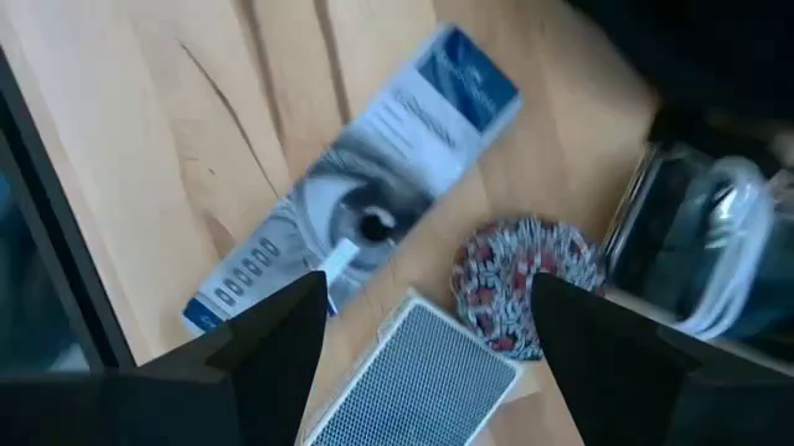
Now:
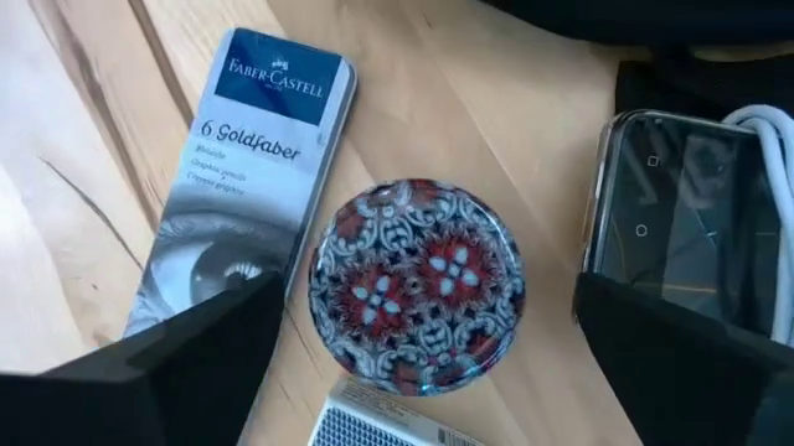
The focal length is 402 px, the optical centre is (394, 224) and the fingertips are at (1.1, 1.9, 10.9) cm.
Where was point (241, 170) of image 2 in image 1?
[412, 139]
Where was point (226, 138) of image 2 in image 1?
[411, 109]
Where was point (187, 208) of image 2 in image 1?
[359, 149]
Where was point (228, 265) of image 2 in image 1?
[369, 205]
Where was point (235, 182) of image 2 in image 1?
[403, 147]
